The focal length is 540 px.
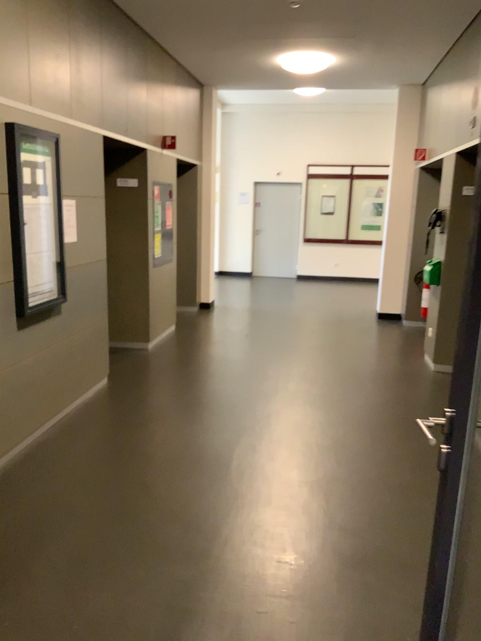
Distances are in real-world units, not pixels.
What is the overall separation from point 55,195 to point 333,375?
2.81 metres

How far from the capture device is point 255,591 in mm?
2230

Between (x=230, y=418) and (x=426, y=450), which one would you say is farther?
(x=230, y=418)

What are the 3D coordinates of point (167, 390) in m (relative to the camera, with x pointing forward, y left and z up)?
(4.52, 0.60, -0.65)

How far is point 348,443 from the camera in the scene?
3.63m

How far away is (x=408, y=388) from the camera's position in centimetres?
463

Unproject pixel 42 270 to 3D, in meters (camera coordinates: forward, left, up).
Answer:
(3.46, 1.26, 0.28)

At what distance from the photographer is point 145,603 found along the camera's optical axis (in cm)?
213

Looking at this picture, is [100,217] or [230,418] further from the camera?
[100,217]

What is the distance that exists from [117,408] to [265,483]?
1544mm

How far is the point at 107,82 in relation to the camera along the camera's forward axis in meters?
4.31

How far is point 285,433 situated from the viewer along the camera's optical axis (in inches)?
148

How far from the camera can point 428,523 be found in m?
2.80

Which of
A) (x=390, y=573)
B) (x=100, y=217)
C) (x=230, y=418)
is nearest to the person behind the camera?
(x=390, y=573)

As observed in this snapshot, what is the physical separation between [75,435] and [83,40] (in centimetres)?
281

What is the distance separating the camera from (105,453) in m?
3.40

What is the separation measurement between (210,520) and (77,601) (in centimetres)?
76

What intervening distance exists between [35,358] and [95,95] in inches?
82.8

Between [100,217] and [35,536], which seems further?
[100,217]

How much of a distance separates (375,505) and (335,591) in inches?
29.3

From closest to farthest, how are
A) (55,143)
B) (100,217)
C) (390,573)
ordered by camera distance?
(390,573) < (55,143) < (100,217)

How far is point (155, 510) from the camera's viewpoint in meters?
2.78

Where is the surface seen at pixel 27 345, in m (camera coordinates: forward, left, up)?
(3.39, 1.33, -0.20)
